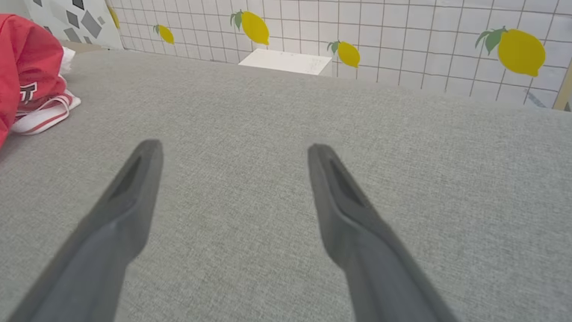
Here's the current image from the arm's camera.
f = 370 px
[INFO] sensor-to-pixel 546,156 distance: 29 cm.
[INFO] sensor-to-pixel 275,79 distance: 41 cm.
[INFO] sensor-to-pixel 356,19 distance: 84 cm.
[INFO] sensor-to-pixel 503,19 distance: 73 cm.
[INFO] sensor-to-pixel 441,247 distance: 23 cm.
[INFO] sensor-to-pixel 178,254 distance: 23 cm.
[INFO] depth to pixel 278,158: 29 cm.
